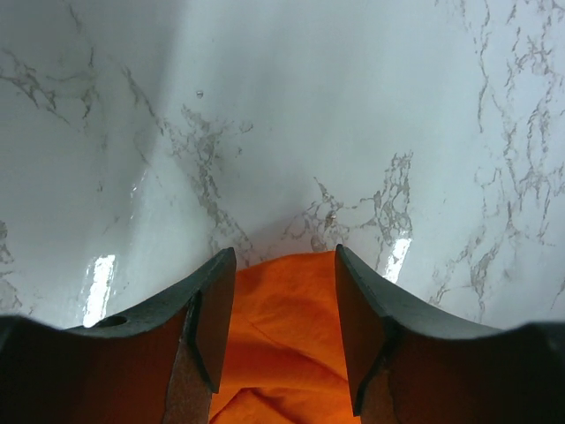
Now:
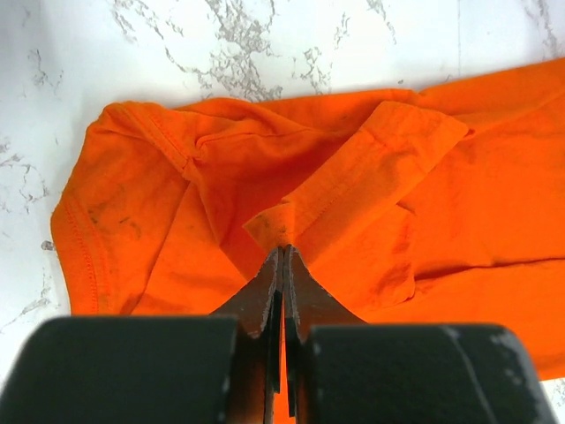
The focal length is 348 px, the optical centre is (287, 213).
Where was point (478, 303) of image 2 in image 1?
out of view
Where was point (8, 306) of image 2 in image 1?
out of view
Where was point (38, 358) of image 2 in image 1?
on the gripper
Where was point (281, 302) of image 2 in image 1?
on the gripper
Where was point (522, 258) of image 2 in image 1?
out of view
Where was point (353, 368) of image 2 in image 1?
on the gripper
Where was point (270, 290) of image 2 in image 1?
on the gripper
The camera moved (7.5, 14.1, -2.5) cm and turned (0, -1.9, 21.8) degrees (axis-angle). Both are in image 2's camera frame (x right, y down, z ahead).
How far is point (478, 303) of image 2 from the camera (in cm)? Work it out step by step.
In image 1: out of view, so can't triangulate
Depth by eye: about 29.0 cm
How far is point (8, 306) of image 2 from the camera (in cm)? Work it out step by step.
In image 1: out of view, so can't triangulate
Depth by eye: about 20.3 cm
